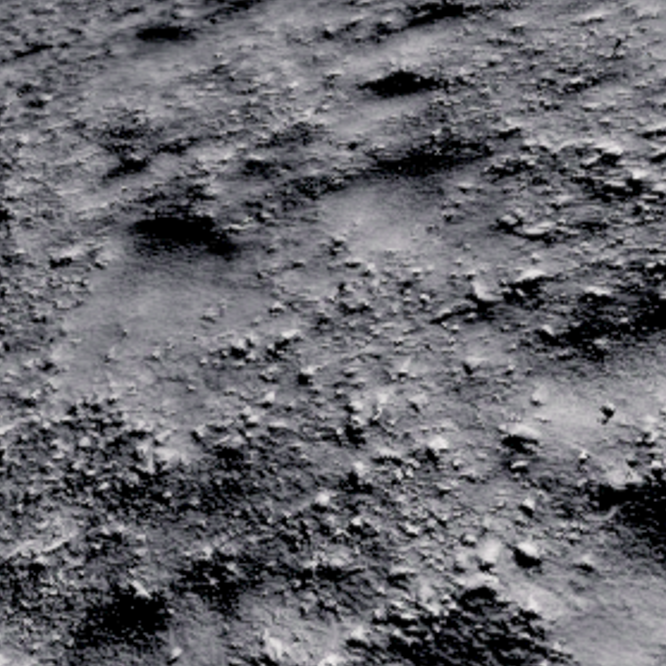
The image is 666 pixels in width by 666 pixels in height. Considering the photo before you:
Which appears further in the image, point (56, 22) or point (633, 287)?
point (56, 22)

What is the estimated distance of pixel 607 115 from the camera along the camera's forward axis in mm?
4403

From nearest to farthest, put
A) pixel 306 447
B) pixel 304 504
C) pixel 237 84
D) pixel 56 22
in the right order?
pixel 304 504 → pixel 306 447 → pixel 237 84 → pixel 56 22

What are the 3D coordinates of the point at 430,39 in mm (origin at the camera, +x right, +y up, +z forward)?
(805, 2319, 6047)

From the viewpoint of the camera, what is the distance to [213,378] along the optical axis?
415cm

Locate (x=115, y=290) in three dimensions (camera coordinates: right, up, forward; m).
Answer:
(-1.36, 0.27, 5.18)

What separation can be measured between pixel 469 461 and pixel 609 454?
0.57 meters

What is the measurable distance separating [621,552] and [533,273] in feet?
5.17

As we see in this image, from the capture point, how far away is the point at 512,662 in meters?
2.47

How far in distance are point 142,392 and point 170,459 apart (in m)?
0.59

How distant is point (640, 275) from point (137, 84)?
5.85m

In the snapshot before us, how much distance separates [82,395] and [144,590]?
1502mm

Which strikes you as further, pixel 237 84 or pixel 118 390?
pixel 237 84

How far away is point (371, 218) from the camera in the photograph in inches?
182

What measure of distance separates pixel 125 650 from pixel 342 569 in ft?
3.13

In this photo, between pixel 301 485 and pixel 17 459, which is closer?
pixel 301 485

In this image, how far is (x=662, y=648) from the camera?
7.52 ft

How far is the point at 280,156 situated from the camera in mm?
5623

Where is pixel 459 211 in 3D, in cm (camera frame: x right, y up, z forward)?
(74, 69, 432)

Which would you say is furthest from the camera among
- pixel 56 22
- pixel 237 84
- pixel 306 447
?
pixel 56 22

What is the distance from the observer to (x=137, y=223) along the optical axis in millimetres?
5732

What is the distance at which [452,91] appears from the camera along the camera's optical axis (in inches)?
210

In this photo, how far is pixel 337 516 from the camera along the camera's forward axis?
10.5 feet
